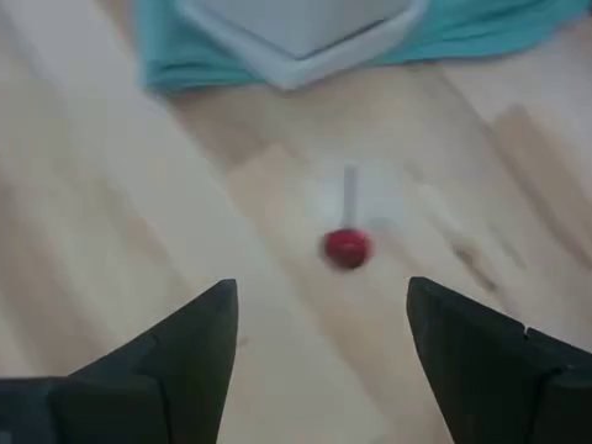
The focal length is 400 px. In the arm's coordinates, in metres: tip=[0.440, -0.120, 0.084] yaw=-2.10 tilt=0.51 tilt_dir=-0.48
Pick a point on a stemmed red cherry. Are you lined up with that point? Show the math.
Stemmed red cherry: pixel (347, 248)
Going straight down, the gripper lands at: (312, 290)
Error right in the image: about 0.015 m
Error up in the image: about 0.019 m
Image right, in the arm's axes = (cos(yaw), sin(yaw)) = (cos(-2.10), sin(-2.10)) = (-0.505, -0.863)
Image up, in the arm's axes = (-sin(yaw), cos(yaw)) = (0.863, -0.505)
Move = error right * image right + error up * image up = 0.015 * (-0.505, -0.863) + 0.019 * (0.863, -0.505) = (0.009, -0.023) m
New position = tip + move = (0.440, -0.120) + (0.009, -0.023) = (0.449, -0.143) m
Length of the move = sqrt(0.009^2 + (-0.023)^2) = 0.025 m
Lined up (within 0.02 m)? 0.025 >= 0.02, so no
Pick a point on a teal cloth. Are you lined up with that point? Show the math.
Teal cloth: pixel (482, 26)
Going straight down, the gripper lands at: (312, 290)
Error right in the image: about 0.089 m
Error up in the image: about 0.137 m
Image right, in the arm's axes = (cos(yaw), sin(yaw)) = (cos(-2.10), sin(-2.10)) = (-0.505, -0.863)
Image up, in the arm's axes = (-sin(yaw), cos(yaw)) = (0.863, -0.505)
Move = error right * image right + error up * image up = 0.089 * (-0.505, -0.863) + 0.137 * (0.863, -0.505) = (0.073, -0.146) m
New position = tip + move = (0.440, -0.120) + (0.073, -0.146) = (0.513, -0.266) m
Length of the move = sqrt(0.073^2 + (-0.146)^2) = 0.163 m
Lined up (within 0.02 m)? 0.163 >= 0.02, so no
